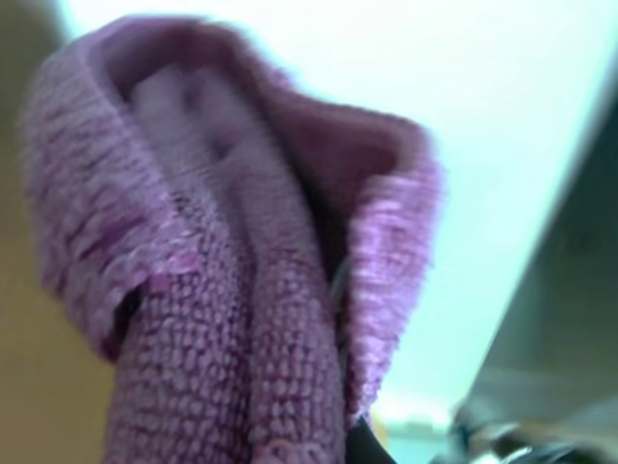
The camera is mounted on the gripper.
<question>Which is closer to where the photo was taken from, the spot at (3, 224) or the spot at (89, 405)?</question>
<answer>The nearer one is the spot at (3, 224).</answer>
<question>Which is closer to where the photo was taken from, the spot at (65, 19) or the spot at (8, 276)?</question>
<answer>The nearer one is the spot at (8, 276).</answer>
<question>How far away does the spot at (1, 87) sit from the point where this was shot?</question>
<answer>23.8 cm.</answer>
